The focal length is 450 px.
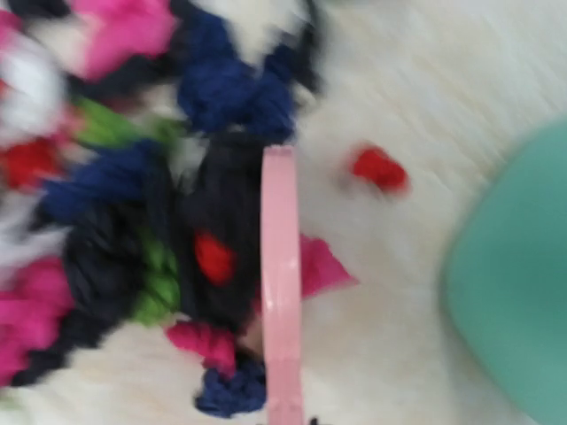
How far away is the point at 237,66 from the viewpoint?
8.32 inches

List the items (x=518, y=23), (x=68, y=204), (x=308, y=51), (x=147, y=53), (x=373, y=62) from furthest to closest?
1. (x=518, y=23)
2. (x=373, y=62)
3. (x=308, y=51)
4. (x=147, y=53)
5. (x=68, y=204)

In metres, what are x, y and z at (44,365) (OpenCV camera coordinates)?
(-0.110, 0.072, 0.192)

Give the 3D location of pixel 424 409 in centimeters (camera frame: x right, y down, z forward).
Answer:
(9.1, 12.4, 26.3)

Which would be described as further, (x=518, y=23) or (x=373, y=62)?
(x=518, y=23)

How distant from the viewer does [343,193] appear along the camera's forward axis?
9.89 inches

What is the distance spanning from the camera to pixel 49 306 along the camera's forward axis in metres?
0.180

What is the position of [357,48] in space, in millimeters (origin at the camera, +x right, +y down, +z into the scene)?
(47, -98, 258)

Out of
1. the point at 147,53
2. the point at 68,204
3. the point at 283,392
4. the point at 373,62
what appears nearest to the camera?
the point at 283,392

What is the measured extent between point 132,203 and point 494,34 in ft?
0.896

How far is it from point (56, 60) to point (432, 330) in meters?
0.261

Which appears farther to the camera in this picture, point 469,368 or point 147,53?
point 469,368

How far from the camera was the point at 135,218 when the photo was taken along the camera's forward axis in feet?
0.620

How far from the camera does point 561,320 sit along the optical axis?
0.580ft

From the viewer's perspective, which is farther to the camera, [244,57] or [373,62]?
[373,62]

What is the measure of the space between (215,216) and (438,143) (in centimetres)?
16.5

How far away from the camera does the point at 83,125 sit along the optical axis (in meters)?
0.188

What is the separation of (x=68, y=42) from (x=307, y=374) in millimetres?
216

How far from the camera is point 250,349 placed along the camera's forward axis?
227 millimetres

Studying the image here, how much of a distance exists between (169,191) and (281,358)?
0.097 meters

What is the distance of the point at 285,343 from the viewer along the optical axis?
0.109m

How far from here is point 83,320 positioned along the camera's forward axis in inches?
7.61

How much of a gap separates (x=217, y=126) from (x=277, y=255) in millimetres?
119
